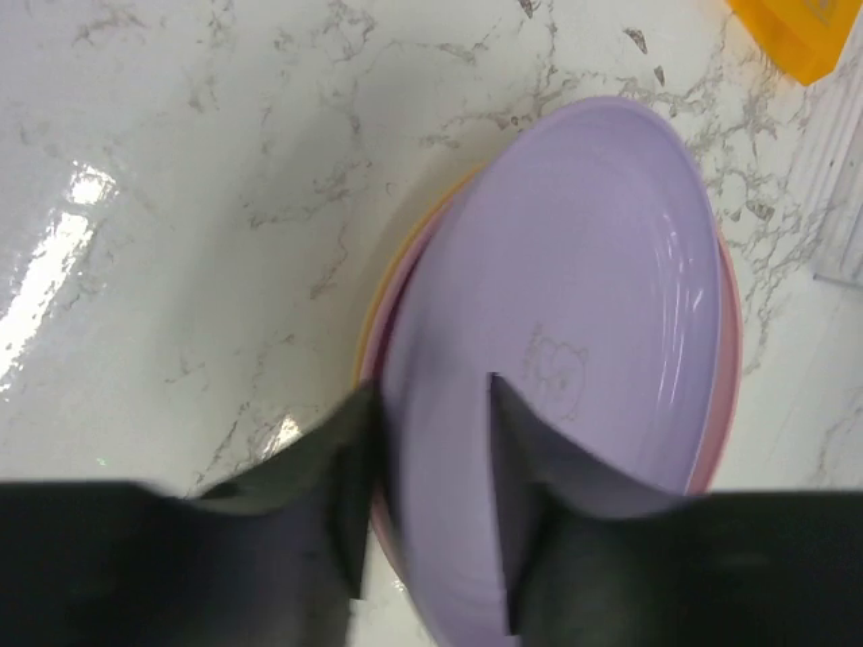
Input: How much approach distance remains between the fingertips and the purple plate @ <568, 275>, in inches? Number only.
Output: 2.8
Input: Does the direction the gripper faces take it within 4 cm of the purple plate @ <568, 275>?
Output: Nope.
